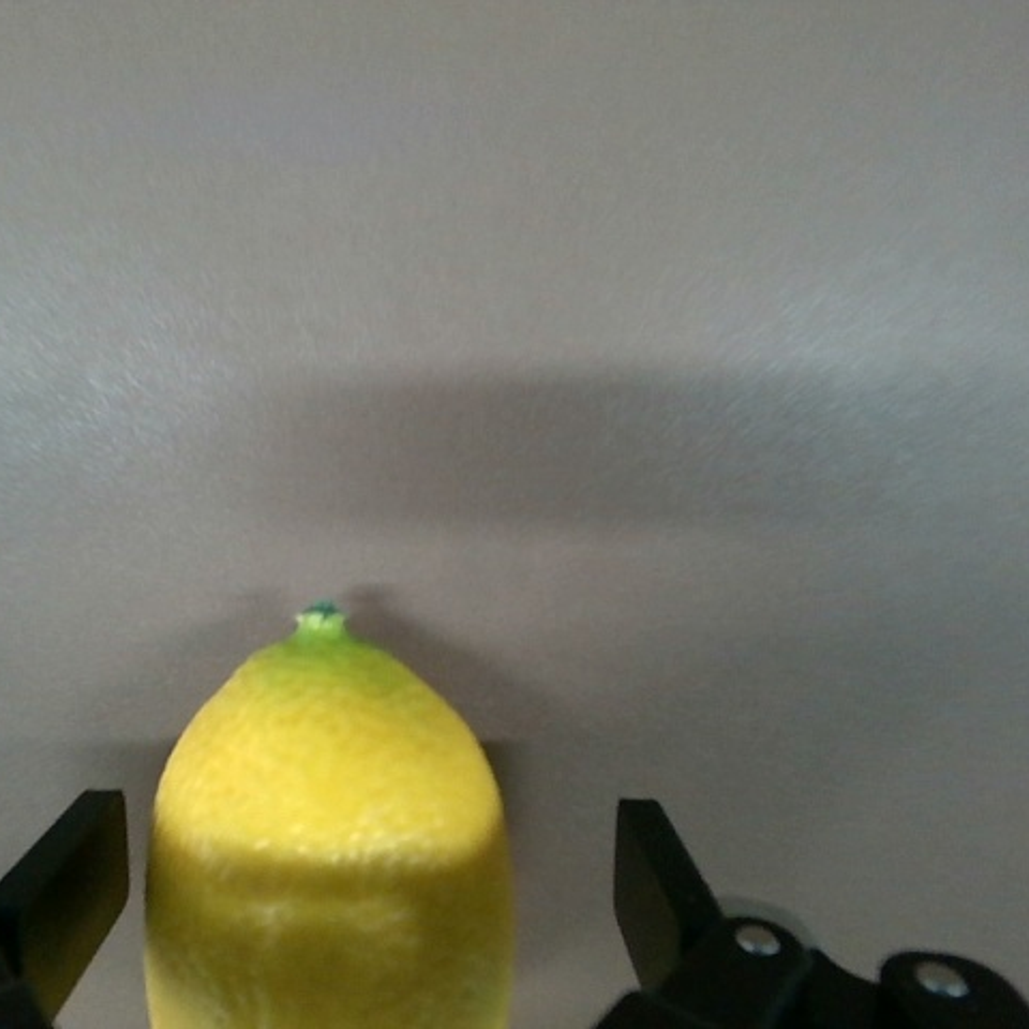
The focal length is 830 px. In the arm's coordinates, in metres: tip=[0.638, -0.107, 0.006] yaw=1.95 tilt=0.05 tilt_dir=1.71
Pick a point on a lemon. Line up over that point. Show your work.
Lemon: pixel (329, 824)
Spot straight below the gripper: (372, 837)
Offset right in the picture ≈ -0.005 m
Offset up in the picture ≈ 0.023 m
Picture right, in the arm's axes = (cos(yaw), sin(yaw)) = (cos(1.95), sin(1.95)) = (-0.370, 0.929)
Picture up, in the arm's axes = (-sin(yaw), cos(yaw)) = (-0.929, -0.370)
Move = offset right · picture right + offset up · picture up = -0.005 · (-0.370, 0.929) + 0.023 · (-0.929, -0.370) = (-0.020, -0.013) m
Target = tip + move = (0.638, -0.107) + (-0.020, -0.013) = (0.618, -0.120) m
Length of the move = √((-0.020)² + (-0.013)²) = 0.024 m
Lined up to begin with (within 0.02 m)? 0.024 ≥ 0.02, so no
